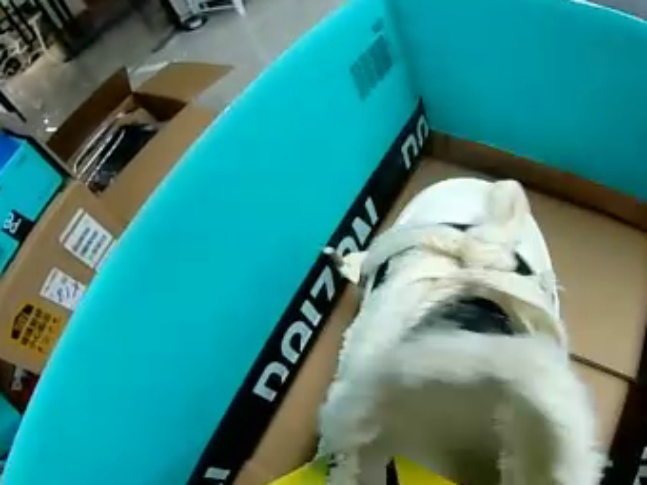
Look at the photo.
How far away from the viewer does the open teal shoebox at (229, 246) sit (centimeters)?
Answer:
14.2cm
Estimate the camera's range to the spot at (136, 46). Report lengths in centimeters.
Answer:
263.7cm
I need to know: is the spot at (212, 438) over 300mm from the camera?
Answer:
No
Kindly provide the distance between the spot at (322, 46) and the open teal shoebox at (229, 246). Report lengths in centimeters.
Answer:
9.0cm
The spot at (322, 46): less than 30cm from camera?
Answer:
Yes
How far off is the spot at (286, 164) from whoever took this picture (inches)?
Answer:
6.2in
